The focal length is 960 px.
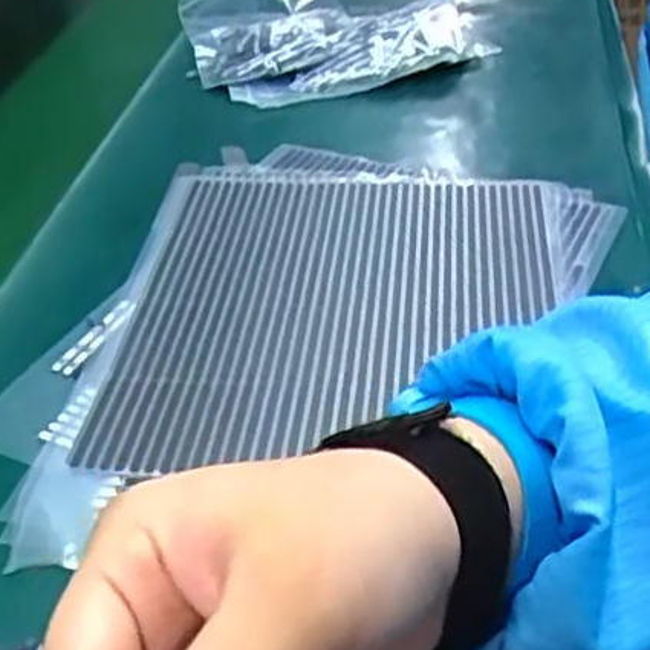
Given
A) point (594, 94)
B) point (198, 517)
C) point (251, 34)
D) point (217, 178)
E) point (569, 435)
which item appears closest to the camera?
point (198, 517)

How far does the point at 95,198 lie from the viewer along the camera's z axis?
1.979 feet

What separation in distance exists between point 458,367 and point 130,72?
759mm

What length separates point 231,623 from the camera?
0.675 feet

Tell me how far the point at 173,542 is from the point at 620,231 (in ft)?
1.305

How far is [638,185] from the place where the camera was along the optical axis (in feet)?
1.923

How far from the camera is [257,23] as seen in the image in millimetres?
826

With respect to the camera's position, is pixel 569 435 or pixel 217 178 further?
pixel 217 178

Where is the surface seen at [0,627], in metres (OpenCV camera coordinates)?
(-0.119, 0.111, 0.355)

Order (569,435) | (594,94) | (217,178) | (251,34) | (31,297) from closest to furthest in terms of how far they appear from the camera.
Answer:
1. (569,435)
2. (31,297)
3. (217,178)
4. (594,94)
5. (251,34)

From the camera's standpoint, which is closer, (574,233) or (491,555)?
(491,555)

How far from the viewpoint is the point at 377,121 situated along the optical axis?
0.706 metres

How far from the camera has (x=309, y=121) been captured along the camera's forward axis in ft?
2.301

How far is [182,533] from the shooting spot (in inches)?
9.11

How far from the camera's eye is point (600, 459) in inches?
10.20

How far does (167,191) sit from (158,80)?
200 mm

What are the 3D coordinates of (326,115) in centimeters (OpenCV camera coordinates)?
(0.1, -15.4, 70.6)

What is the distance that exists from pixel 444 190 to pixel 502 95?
5.99 inches

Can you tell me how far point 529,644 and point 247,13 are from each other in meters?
0.708

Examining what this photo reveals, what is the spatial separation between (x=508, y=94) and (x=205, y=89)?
0.752ft

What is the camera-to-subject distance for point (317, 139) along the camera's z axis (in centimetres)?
67.3

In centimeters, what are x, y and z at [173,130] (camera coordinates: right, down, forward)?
(-10.8, -13.9, 68.5)
